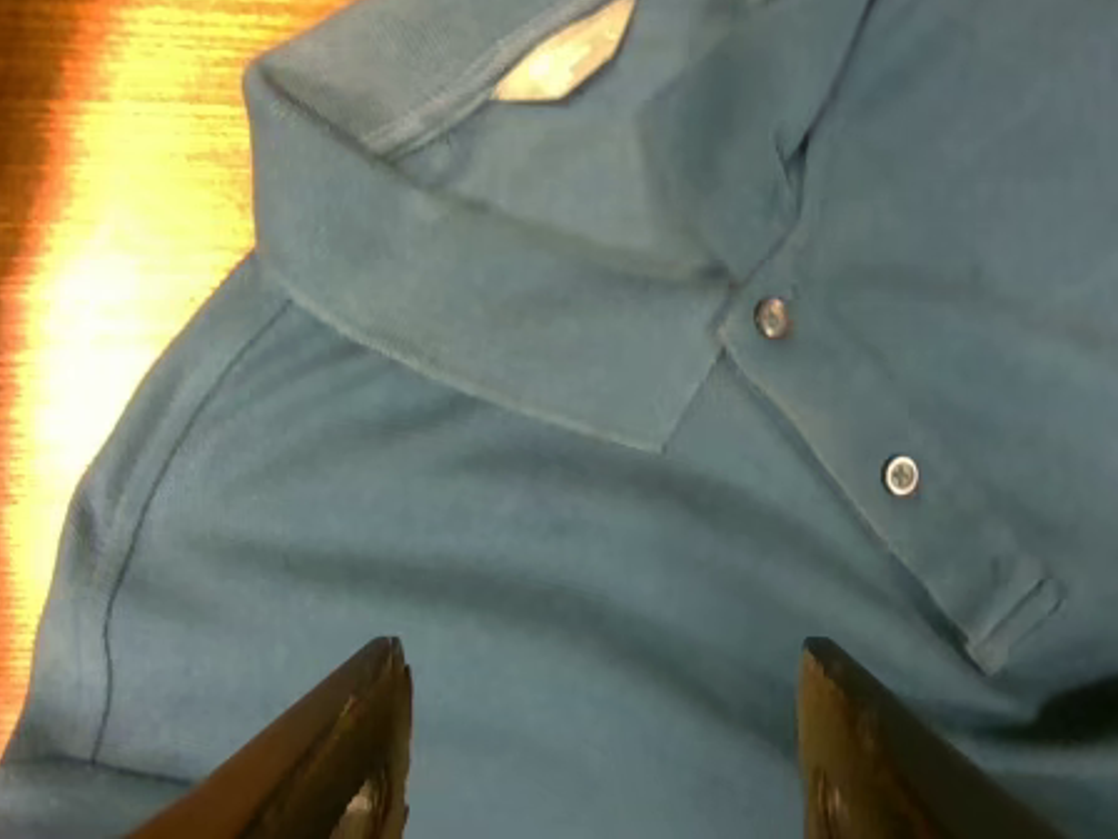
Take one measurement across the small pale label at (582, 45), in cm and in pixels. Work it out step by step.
Physical size ≈ 4.6 cm
Endpoints: (516, 101), (635, 1)
Apparent size = √((635 − 516)² + (101 − 1)²) = 155 px
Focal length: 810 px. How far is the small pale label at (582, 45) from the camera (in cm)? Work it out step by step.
Distance = focal length × physical size ÷ apparent size = 810 × 4.6 ÷ 155 = 24.0 cm
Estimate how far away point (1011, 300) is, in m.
0.252
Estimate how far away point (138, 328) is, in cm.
21.6
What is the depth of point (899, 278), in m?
0.247
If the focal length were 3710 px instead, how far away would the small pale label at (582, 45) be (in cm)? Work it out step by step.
Distance = focal length × physical size ÷ apparent size = 3710 × 4.6 ÷ 155 = 110.1 cm
